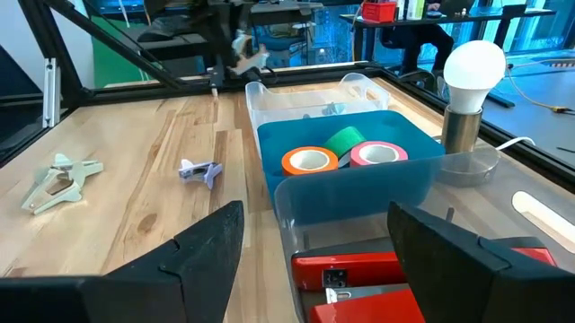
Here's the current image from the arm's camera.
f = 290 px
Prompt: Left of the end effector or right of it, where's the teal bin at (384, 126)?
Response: Right

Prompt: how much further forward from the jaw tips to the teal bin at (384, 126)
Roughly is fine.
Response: Roughly 0.28 metres

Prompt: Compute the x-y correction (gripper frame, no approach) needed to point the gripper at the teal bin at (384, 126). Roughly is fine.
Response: Right by 0.11 metres / down by 0.04 metres

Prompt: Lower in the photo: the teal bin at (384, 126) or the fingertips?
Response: The fingertips

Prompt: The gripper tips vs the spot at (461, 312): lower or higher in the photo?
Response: Higher

